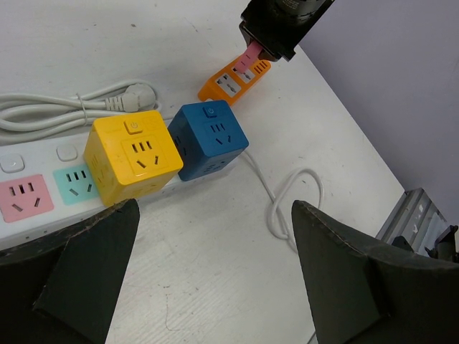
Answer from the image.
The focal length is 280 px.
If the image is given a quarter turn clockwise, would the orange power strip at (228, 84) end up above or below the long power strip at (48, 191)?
Below.
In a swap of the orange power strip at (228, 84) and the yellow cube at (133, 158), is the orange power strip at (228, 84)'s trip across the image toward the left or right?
Left.
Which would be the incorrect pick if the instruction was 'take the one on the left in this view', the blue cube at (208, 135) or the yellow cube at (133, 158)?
The blue cube.
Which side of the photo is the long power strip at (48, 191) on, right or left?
Left.
